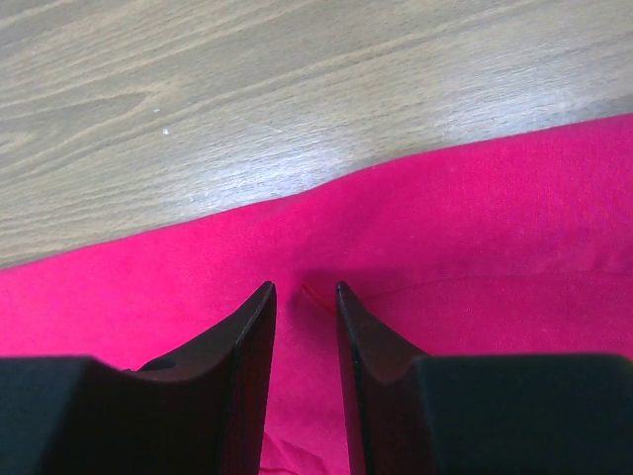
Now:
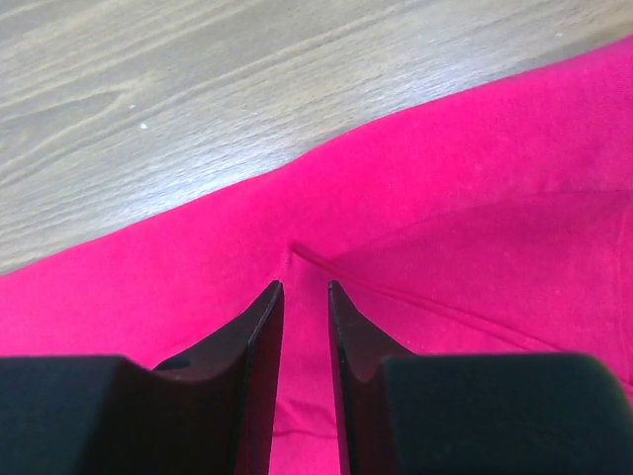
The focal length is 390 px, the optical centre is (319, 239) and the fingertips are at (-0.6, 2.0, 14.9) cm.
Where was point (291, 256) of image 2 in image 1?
[298, 292]
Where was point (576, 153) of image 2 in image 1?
out of view
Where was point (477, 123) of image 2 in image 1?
[526, 177]
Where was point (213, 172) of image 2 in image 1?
[229, 188]
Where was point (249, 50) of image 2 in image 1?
[280, 62]
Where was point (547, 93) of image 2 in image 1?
[620, 151]
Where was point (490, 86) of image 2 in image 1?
[548, 133]
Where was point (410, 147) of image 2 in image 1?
[442, 195]
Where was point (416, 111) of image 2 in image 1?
[455, 152]
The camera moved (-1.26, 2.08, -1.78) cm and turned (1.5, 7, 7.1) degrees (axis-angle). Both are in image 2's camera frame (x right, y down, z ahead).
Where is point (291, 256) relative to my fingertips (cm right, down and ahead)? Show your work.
Match in image 1: (298, 292)
Lens distortion: small
Corrected for the turn = (298, 292) rotated by (-1.5, -7, -7.1) degrees = (257, 308)
Disparity in y = 308 - 256 = 52 px
Pixels from centre = 308 - 239 = 69 px
Depth = (focal length * move down - pixels from centre * move ahead) / disparity = (390 * 2.08 - 69 * (-1.78)) / 52 = (811.2 - (-122.82)) / 52 = 934.02 / 52 = 18.0 cm
Right of the camera = (x - centre x) * depth / focal length = (291 - 319) * 18.0 / 390 = -1.3 cm
Down from the camera = (y - centre y) * depth / focal length = (256 - 239) * 18.0 / 390 = 0.8 cm
From the fingertips = (right, down, depth) - fingertips = (-1.3, 0.8, 18.0) - (-0.6, 2.0, 14.9) = (-0.7, -1.2, 3.1) cm
Is that point where the fingertips would close? no
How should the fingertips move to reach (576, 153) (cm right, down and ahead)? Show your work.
Match in image 1: out of view, so can't triangulate
Depth ~ 15.6 cm
Right of the camera = (x - centre x) * depth / focal length = (576 - 319) * 15.6 / 390 = 10.3 cm
Down from the camera = (y - centre y) * depth / focal length = (153 - 239) * 15.6 / 390 = -3.4 cm
From the fingertips = (right, down, depth) - fingertips = (10.3, -3.4, 15.6) - (-0.6, 2.0, 14.9) = (10.9, -5.4, 0.7) cm
Is that point where the fingertips would close? no
